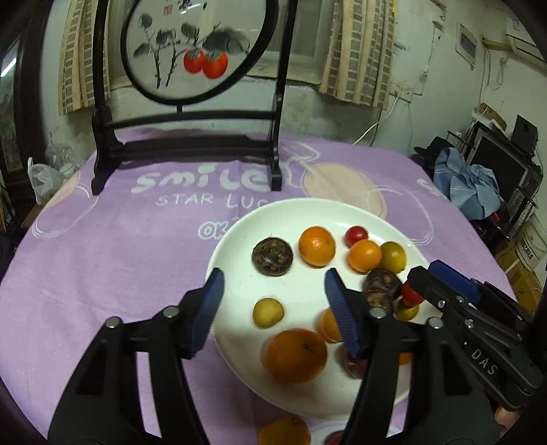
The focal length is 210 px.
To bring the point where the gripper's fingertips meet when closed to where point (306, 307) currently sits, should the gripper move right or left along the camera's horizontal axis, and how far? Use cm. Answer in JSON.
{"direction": "right", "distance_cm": 3.2}

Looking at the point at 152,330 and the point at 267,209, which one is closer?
the point at 152,330

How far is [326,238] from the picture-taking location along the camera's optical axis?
21.4 cm

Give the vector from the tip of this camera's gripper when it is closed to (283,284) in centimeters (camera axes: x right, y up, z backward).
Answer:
(1.1, -3.4, -7.6)

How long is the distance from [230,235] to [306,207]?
109mm

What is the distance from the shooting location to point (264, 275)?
0.691ft

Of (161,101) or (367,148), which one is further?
(367,148)

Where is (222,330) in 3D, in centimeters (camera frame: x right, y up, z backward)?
(-3.9, -8.6, -14.1)

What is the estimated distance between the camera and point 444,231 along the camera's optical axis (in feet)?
0.971

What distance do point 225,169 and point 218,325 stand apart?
27.6cm

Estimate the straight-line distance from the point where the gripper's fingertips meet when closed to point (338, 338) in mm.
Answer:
86

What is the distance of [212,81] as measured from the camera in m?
0.259

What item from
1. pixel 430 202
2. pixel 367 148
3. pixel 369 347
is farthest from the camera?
pixel 367 148

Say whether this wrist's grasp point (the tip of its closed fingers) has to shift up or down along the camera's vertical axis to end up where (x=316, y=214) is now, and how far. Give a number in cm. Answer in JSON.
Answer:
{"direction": "up", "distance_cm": 3.9}

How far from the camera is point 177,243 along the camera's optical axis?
23.0 centimetres

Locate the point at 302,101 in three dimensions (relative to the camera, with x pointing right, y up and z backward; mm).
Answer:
(137, 540, -874)

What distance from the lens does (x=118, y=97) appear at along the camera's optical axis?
688mm

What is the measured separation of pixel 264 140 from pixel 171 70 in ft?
0.700

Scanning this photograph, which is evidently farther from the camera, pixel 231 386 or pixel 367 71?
pixel 367 71

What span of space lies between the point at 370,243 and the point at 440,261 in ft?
0.279

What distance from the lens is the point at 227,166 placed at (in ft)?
1.205

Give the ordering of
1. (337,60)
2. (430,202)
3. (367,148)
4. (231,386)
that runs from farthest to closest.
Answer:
(337,60)
(367,148)
(430,202)
(231,386)

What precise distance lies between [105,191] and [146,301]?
0.818 ft

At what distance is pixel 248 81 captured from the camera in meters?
0.787

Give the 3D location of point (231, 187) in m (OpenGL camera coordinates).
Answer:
(-0.065, 0.045, -0.318)

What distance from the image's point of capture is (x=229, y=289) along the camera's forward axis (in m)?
0.183

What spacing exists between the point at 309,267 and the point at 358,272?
60 millimetres
